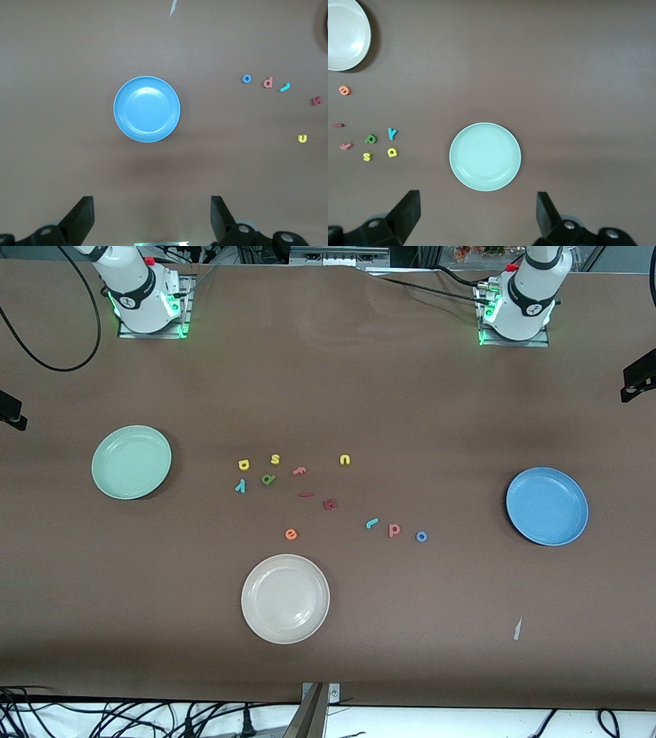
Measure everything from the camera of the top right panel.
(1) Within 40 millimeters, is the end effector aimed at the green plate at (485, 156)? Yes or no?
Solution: no
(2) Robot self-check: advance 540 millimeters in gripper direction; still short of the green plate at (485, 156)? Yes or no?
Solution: no
